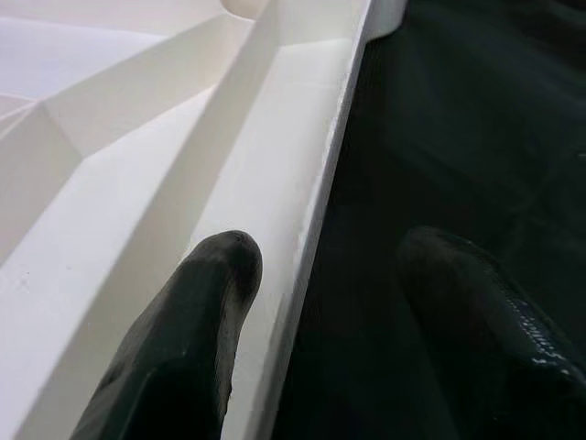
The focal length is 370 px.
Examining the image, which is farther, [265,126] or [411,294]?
[265,126]

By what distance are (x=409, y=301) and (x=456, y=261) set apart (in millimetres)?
23

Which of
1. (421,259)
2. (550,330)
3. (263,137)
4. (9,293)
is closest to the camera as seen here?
(550,330)

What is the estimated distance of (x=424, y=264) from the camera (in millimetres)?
84

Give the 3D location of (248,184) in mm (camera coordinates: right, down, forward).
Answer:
(-23, -16, 178)

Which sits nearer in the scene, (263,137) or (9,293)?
(9,293)

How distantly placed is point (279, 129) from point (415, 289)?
13.8 centimetres

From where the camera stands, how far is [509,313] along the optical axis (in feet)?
0.20

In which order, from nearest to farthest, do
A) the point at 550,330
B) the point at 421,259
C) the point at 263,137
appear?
the point at 550,330, the point at 421,259, the point at 263,137

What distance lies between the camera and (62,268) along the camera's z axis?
0.501 ft

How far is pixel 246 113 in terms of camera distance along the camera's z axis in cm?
20.4

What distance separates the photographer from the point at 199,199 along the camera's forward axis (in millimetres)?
163

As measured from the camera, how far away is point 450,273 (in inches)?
2.93

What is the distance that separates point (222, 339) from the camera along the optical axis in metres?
0.06

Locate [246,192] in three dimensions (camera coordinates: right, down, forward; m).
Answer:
(-0.023, -0.012, 0.174)

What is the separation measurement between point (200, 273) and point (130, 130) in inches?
6.30

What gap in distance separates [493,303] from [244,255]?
5.1cm

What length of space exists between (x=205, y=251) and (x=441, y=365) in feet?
0.18

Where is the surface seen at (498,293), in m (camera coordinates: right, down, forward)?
(0.035, 0.013, 0.065)

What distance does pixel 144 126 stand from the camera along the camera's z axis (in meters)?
0.20

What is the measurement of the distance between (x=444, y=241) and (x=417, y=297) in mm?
15

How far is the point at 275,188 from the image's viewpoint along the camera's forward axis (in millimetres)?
173

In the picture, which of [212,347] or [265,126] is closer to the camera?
[212,347]
